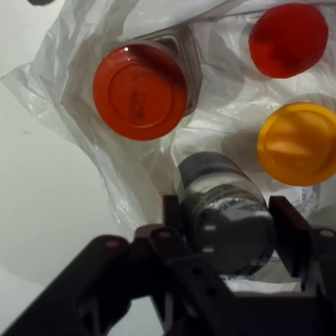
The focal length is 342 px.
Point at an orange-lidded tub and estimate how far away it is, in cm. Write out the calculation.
Pixel: (303, 143)
Endpoints: (302, 102), (302, 186)
Span in pixels = 186 - 102 = 84 px
Real span ≈ 5.1 cm
Depth = focal length × real span / span in pixels = 342 × 5.1 / 84 = 20.8 cm
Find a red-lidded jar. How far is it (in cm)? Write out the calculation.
Pixel: (141, 92)
Endpoints: (135, 38), (161, 136)
Span in pixels = √((161 - 135)² + (136 - 38)²) = 101 px
Real span ≈ 4.4 cm
Depth = focal length × real span / span in pixels = 342 × 4.4 / 101 = 14.9 cm
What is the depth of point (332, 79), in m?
0.232
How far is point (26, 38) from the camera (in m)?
0.259
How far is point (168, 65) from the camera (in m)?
0.145
